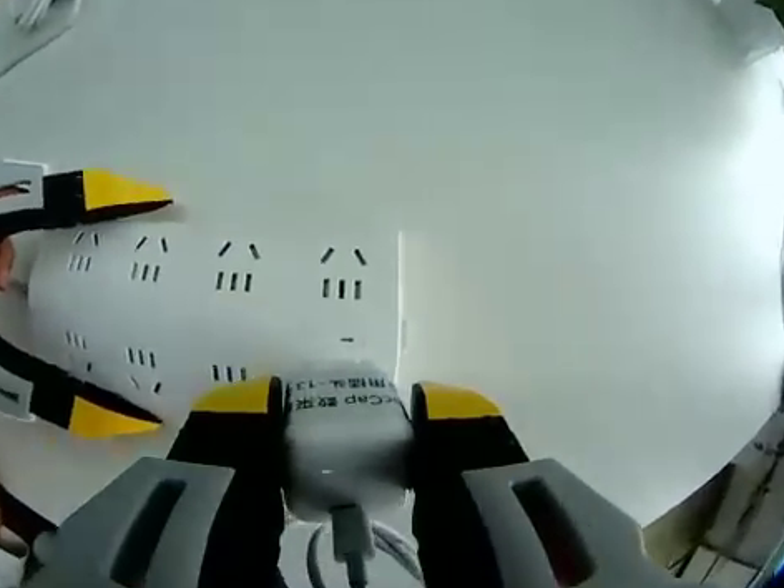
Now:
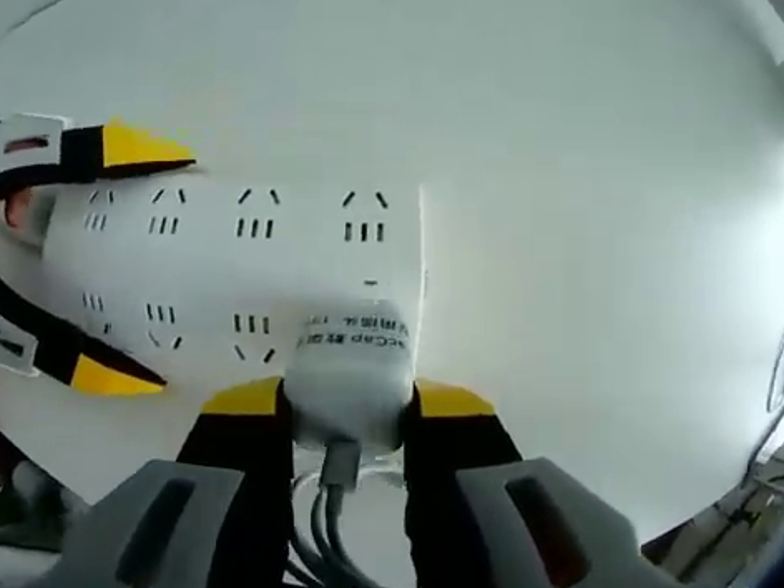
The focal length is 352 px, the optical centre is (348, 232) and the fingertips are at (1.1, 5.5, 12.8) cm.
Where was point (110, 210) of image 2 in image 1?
[95, 252]
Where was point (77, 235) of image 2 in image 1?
[62, 278]
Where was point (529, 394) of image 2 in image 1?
[529, 389]
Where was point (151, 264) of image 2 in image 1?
[134, 308]
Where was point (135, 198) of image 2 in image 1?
[118, 243]
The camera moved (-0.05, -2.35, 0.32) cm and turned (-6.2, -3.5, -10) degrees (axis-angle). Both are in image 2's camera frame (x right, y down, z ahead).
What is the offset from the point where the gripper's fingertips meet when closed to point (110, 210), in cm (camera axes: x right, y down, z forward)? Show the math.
In image 1: (95, 252)
Lens distortion: too large to triangulate
Estimated depth ≈ 14.9 cm
Right of the camera ≈ -12.1 cm
Down from the camera ≈ -1.1 cm
From the fingertips = (right, down, depth) − fingertips = (-12.1, -1.1, 14.9) − (1.1, 5.5, 12.8) = (-13.2, -6.6, 2.1) cm
Would the fingertips close on that exact spot? no
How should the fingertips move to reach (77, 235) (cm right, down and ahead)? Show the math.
In image 1: (62, 278)
Lens distortion: too large to triangulate
Estimated depth ≈ 14.6 cm
Right of the camera ≈ -14.4 cm
Down from the camera ≈ 0.1 cm
From the fingertips = (right, down, depth) − fingertips = (-14.4, 0.1, 14.6) − (1.1, 5.5, 12.8) = (-15.5, -5.4, 1.8) cm
Would the fingertips close on that exact spot? no
